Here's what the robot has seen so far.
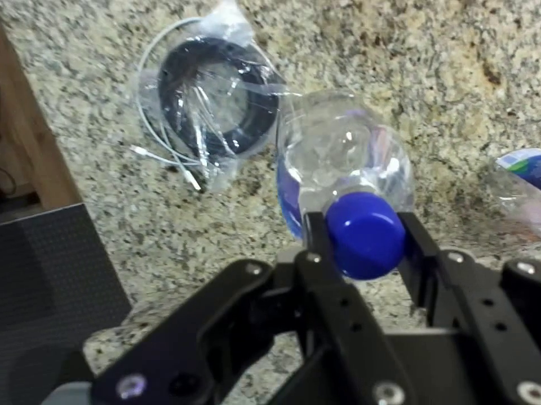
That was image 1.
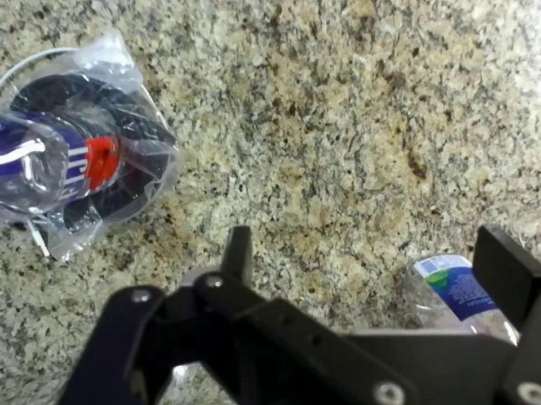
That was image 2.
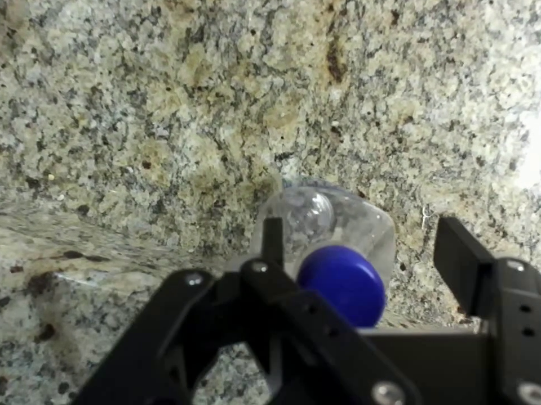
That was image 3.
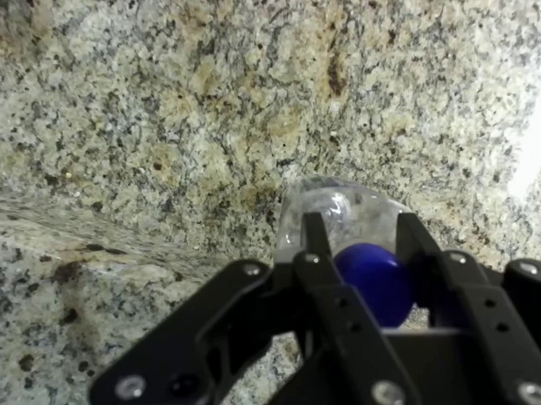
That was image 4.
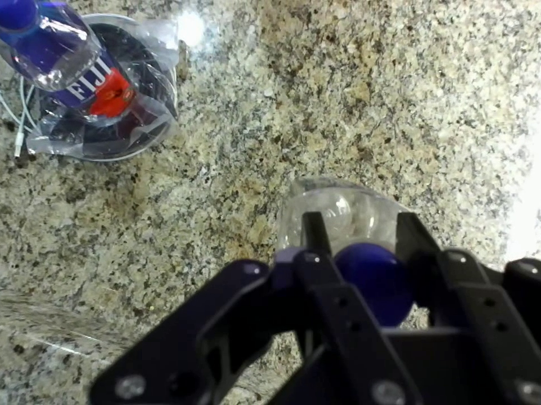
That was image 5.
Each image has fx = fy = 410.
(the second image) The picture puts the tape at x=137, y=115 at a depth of 350 mm.
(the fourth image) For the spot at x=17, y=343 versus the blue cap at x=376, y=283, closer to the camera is the blue cap at x=376, y=283.
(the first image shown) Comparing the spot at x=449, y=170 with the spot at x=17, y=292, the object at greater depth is the spot at x=17, y=292.
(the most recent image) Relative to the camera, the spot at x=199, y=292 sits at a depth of 111 mm.
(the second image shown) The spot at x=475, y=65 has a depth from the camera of 361 mm.
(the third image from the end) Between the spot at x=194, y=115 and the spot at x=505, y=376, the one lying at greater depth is the spot at x=194, y=115.
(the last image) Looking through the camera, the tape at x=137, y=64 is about 419 mm away.
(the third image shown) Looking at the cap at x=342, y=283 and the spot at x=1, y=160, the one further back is the spot at x=1, y=160.
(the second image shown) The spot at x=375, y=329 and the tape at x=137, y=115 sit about 303 mm from each other.
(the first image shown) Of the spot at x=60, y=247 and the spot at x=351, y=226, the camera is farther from the spot at x=60, y=247.
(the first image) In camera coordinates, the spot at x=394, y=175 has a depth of 179 mm.
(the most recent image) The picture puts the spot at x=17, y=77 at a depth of 450 mm.
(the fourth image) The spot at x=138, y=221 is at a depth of 337 mm.
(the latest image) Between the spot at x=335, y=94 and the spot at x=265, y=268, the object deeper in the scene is the spot at x=335, y=94.
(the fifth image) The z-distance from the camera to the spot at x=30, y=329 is 315 mm.
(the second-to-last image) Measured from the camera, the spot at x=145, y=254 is 255 mm away.
